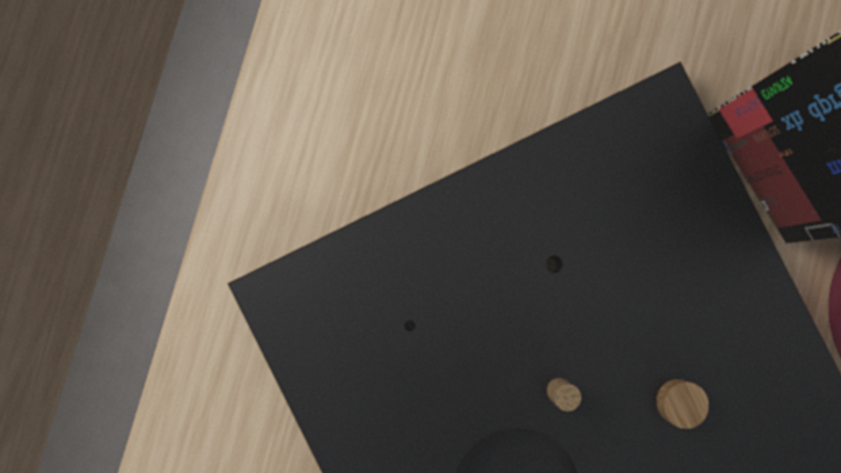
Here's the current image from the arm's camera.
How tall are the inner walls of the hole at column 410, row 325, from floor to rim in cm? 0.7 centimetres.
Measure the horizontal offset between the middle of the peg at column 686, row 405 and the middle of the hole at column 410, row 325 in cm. 11.0 centimetres.
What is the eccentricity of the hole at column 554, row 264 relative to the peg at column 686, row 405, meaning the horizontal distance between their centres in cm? 7.3 centimetres.
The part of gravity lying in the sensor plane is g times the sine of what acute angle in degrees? 4°.
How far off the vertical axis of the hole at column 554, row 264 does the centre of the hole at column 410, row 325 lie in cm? 6.1 centimetres.
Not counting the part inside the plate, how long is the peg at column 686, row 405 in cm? 0.9 centimetres.
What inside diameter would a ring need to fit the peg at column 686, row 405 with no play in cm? 1.7 centimetres.
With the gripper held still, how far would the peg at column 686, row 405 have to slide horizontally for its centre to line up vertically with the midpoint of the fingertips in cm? 5.9 centimetres.
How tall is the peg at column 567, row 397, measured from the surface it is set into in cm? 1.6 centimetres.
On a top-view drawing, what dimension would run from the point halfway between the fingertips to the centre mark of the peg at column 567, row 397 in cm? 1.9 centimetres.
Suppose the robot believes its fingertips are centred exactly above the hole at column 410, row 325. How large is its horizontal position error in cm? 6.4 centimetres.
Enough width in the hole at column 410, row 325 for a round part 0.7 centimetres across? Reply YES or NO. NO.
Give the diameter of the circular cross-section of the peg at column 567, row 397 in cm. 1.0 centimetres.
